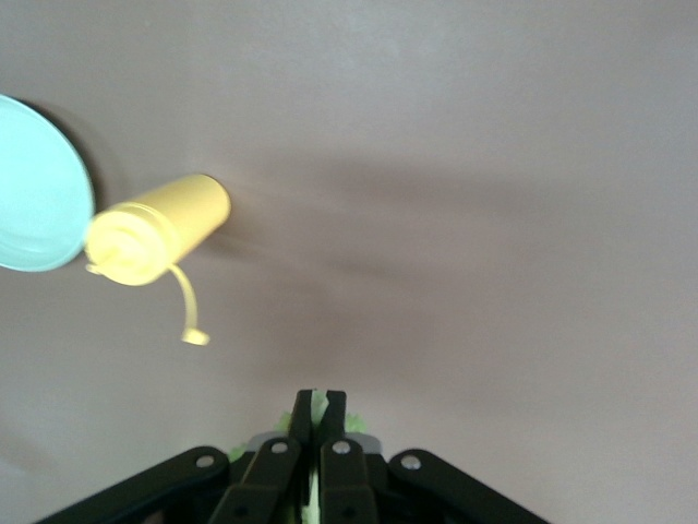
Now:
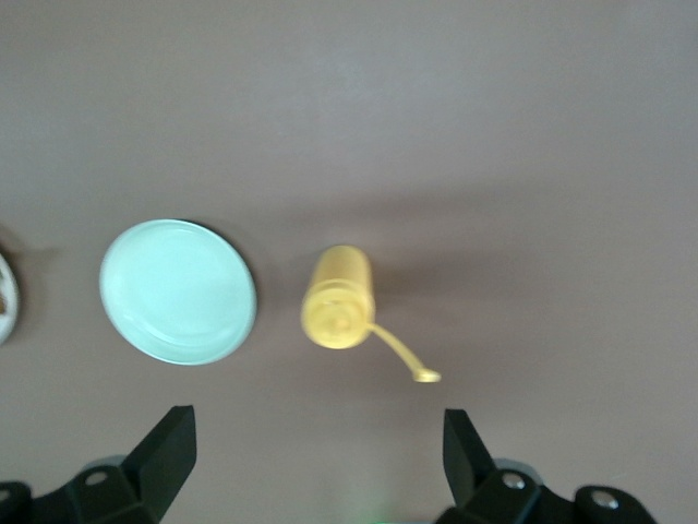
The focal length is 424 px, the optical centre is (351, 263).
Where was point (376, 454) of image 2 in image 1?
[215, 406]
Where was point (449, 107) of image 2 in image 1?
[347, 41]
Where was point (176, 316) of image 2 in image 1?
[7, 210]
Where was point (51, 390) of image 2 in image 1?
out of view
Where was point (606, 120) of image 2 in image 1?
[519, 102]
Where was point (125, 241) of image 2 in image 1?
out of view
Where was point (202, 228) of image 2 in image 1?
[35, 114]
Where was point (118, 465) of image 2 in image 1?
on the gripper
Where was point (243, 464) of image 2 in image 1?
[74, 386]
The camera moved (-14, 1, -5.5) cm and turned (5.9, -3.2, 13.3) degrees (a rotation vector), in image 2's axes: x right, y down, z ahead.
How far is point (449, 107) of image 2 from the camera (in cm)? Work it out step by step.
In image 1: (347, 41)
Lens distortion: small
Corrected for the turn = (347, 41) rotated by (-5.9, 3.2, -13.3) degrees = (326, 98)
Shift in x = 326 - 449 = -123 px
Pixels from centre = 326 - 351 = -25 px
Depth = (focal length · move right - pixels from centre · move ahead) / shift = (424 · (-14) - (-25) · (-5.5)) / (-123) = (-5936 - 137.5) / (-123) = -6073.5 / (-123) = 49.4 cm
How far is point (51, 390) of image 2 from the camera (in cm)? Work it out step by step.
In image 1: out of view, so can't triangulate
Depth ≈ 62.4 cm
